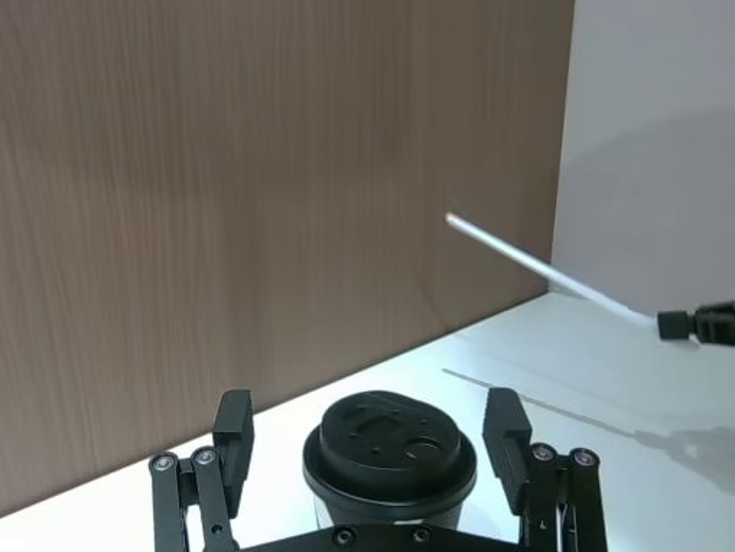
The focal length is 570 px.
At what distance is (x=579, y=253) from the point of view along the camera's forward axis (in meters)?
0.80

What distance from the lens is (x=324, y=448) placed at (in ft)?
0.91

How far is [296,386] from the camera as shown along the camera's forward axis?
0.55m

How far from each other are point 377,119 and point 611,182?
1.222 feet

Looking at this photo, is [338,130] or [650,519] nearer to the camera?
[650,519]

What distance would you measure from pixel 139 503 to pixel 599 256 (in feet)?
2.12

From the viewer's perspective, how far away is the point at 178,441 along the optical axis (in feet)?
1.53

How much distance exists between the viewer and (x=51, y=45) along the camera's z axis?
0.34 meters

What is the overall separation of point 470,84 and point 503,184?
0.14m

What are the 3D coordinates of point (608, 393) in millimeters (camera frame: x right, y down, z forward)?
(239, 117, 566)

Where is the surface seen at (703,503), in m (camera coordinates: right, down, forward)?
(0.244, 0.165, 0.411)

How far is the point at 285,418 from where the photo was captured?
1.695ft

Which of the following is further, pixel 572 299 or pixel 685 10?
pixel 572 299

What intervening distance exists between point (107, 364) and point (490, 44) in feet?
1.64

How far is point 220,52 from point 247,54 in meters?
0.02

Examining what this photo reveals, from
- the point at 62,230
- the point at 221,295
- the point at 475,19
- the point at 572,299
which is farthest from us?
the point at 572,299

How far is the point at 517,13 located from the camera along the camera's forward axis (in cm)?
64.4

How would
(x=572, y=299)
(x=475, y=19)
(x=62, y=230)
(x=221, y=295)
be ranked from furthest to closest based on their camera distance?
(x=572, y=299) → (x=475, y=19) → (x=221, y=295) → (x=62, y=230)

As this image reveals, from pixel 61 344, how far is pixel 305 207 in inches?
8.84

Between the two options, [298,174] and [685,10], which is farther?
[685,10]

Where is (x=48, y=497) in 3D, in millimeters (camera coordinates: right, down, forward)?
(-232, 161, 399)

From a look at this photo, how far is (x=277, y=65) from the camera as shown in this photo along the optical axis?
1.476 feet

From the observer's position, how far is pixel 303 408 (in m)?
0.53
